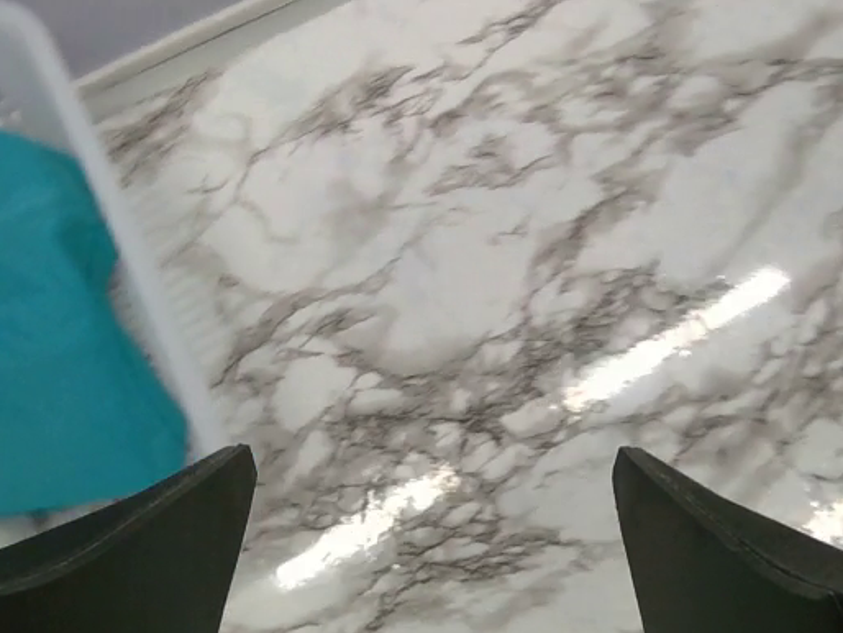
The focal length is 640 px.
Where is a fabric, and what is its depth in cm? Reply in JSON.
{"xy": [53, 414], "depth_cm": 35.6}
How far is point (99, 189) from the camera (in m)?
0.335
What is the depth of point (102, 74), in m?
0.467
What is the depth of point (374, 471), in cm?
41.0
